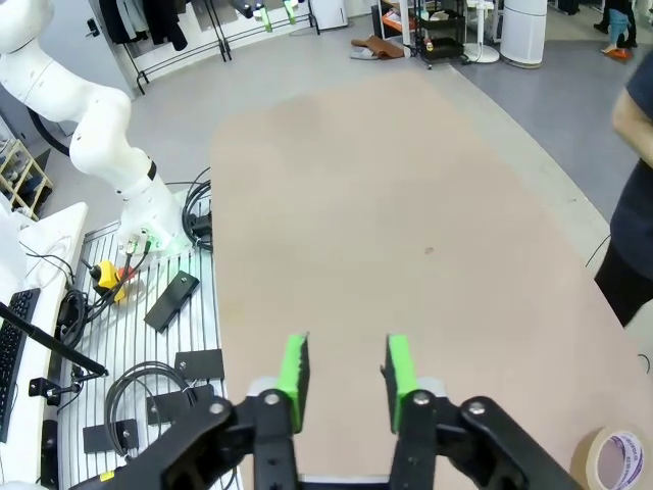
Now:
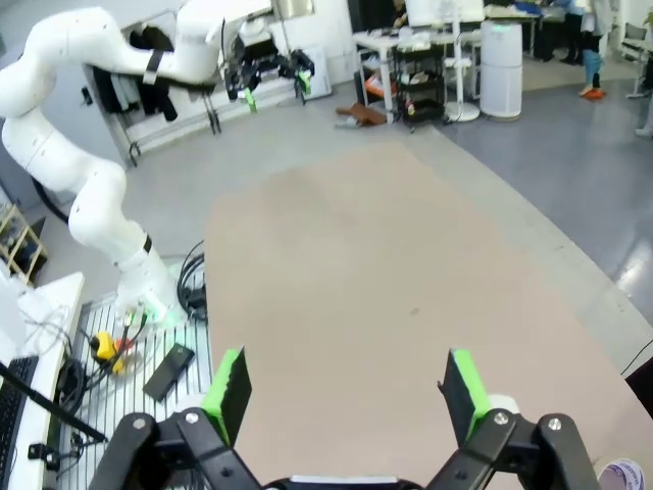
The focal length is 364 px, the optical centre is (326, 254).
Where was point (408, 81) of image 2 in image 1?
[428, 18]
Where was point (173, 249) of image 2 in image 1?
[179, 177]
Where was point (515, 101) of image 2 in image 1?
[537, 49]
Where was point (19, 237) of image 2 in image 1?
[24, 170]
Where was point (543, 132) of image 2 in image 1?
[563, 83]
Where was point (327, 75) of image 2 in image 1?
[343, 7]
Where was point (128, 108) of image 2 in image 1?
[135, 37]
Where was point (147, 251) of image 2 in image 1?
[151, 178]
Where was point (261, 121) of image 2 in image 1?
[274, 50]
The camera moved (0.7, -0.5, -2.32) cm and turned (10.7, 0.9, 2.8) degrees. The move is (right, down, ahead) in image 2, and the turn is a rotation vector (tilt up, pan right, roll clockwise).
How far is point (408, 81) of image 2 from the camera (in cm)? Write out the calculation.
Same point in image 1: (428, 18)
Lens distortion: too large to triangulate
Estimated depth ≈ 262.2 cm
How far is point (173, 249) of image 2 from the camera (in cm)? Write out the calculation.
Same point in image 1: (179, 177)
Lens distortion: too large to triangulate
Estimated depth ≈ 235.0 cm
